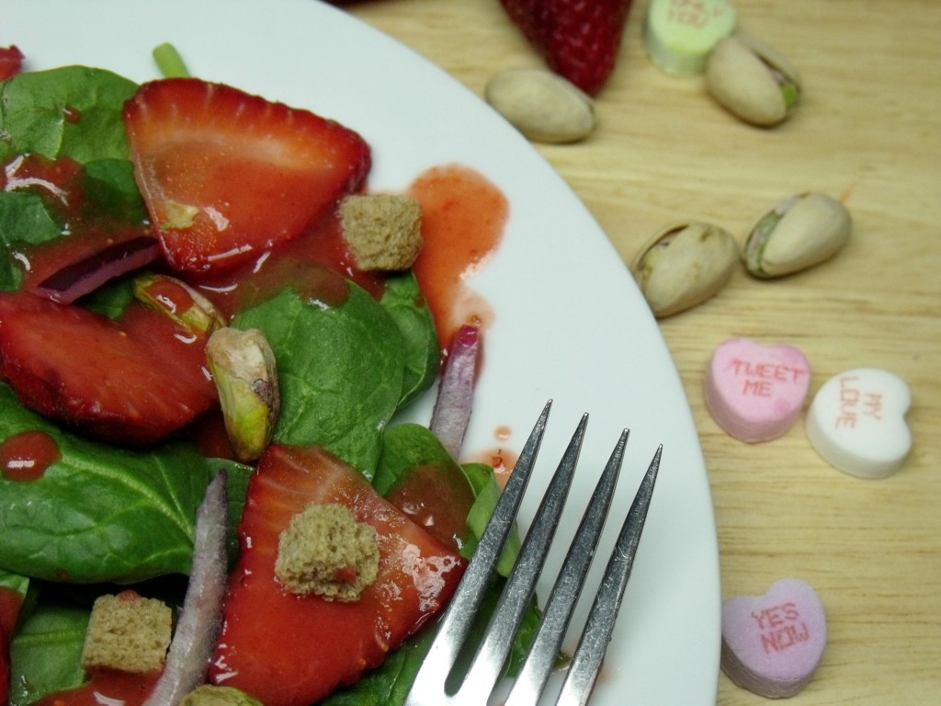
Depth of the sliced strawberry located at (x=233, y=168) from the viewer? Answer: 23.2 cm
What gripper opening do I need for the candy conversation heart located at (x=774, y=638)? Answer: 1.6 cm
width of the heart-shaped candy located at (x=862, y=422)? Answer: 1.7 cm
